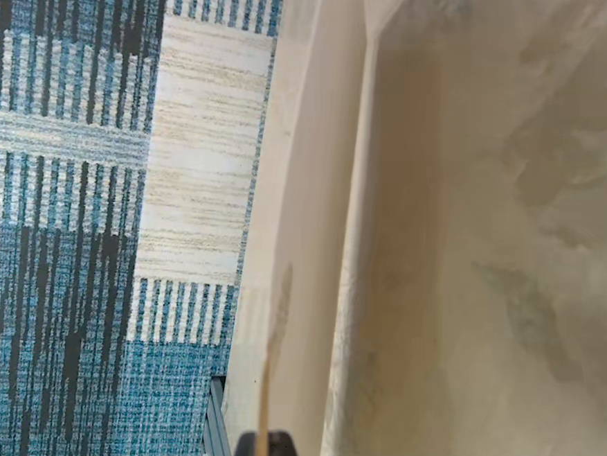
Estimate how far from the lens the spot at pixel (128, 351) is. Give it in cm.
51.2 cm.
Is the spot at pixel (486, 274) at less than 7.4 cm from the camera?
No.
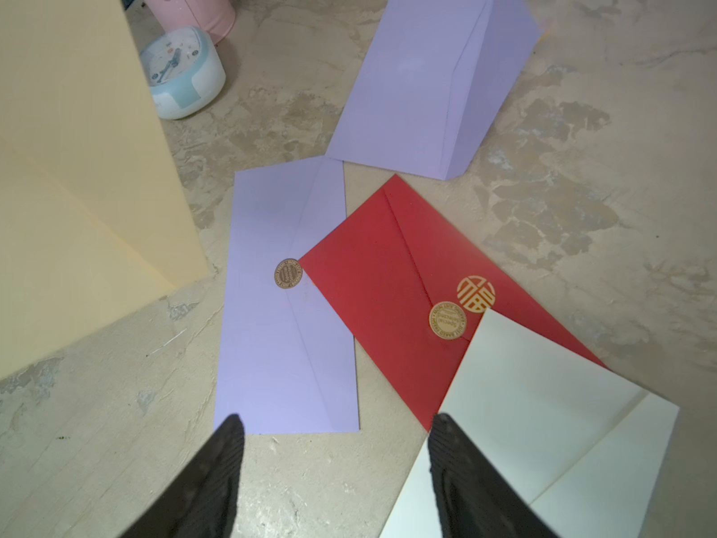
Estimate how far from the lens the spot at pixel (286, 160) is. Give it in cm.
29.4 cm.
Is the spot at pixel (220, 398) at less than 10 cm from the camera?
No.
